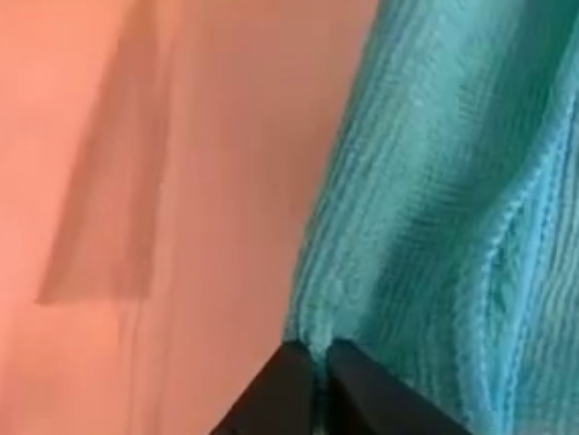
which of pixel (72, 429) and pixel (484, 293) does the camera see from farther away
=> pixel (72, 429)
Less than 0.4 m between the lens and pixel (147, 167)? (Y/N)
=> Y
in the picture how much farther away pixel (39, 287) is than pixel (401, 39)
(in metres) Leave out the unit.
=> 0.023
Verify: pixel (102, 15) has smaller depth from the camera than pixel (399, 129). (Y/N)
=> N
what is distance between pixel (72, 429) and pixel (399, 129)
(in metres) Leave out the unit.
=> 0.097
